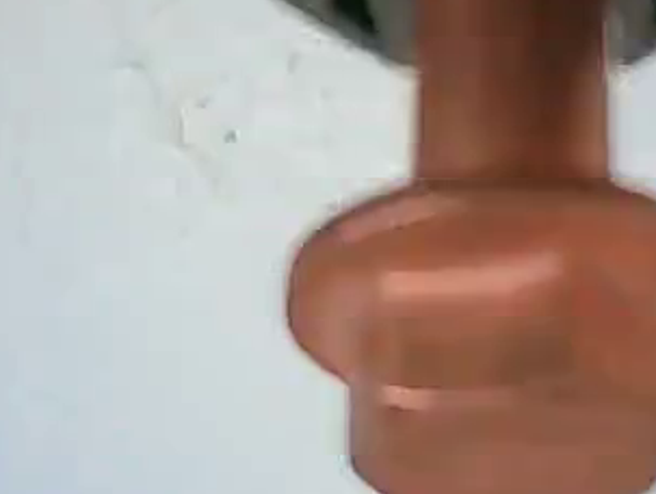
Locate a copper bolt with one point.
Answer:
(514, 332)

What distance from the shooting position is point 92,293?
0.288 metres

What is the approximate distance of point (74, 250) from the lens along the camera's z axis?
0.286 m

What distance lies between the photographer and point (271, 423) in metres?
0.301

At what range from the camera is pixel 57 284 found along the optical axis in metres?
0.287

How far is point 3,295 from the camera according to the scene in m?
0.281

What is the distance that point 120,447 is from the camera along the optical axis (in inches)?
11.24
